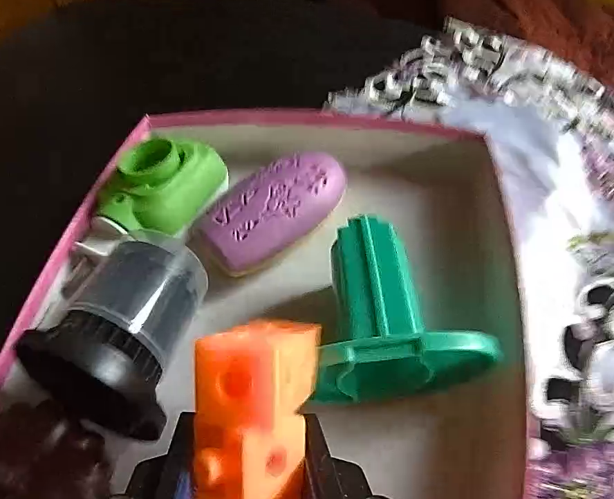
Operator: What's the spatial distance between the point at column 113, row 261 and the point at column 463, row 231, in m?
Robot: 0.154
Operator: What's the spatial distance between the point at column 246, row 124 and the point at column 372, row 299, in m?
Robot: 0.131
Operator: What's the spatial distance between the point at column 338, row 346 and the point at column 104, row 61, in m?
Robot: 0.391
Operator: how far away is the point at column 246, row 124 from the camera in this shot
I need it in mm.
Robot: 222
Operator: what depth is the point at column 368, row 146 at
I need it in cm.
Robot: 21.8
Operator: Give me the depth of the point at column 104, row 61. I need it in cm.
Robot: 36.7
